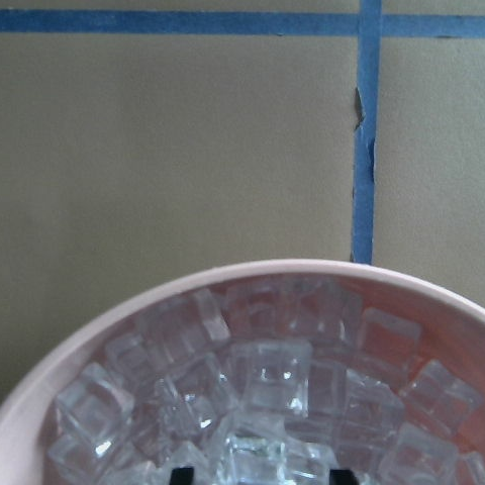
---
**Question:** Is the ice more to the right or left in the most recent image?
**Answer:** Right

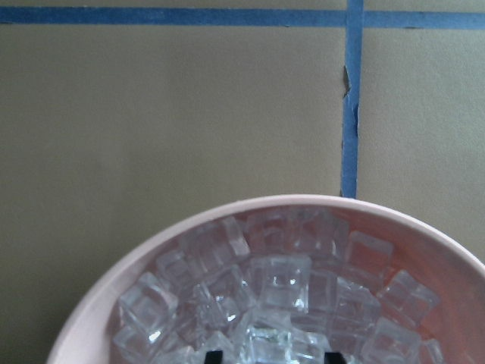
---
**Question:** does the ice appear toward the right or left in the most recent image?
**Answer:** Right

